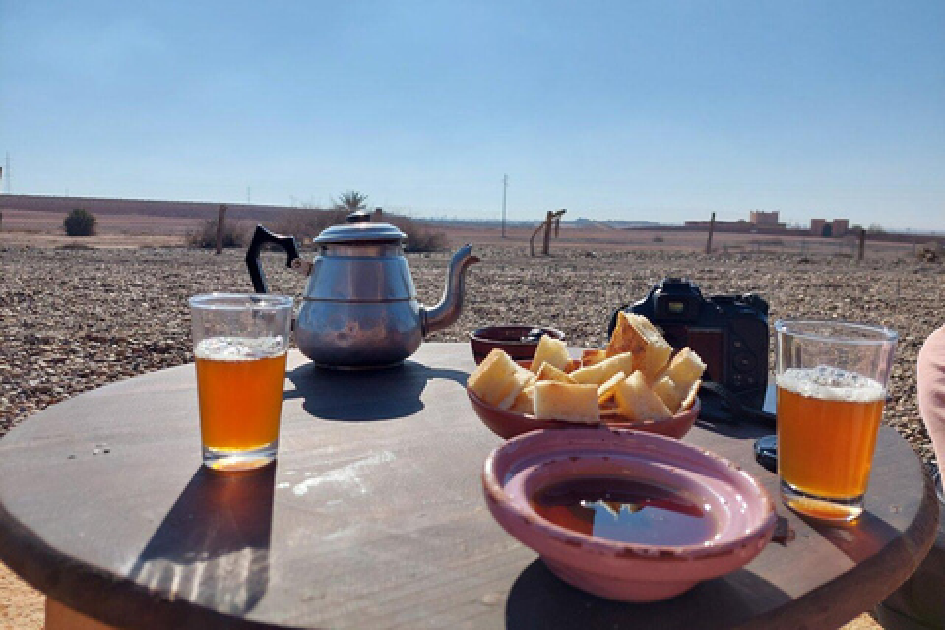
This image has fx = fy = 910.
The true length of the metal teapot, not its pixel size, is 20.5 centimetres.
From the image, the width of the glass of tea at x=829, y=412 is estimated at 6.4 centimetres.
Judging from the image, the ceramic bowl at x=648, y=540 is about 15.1 centimetres long.
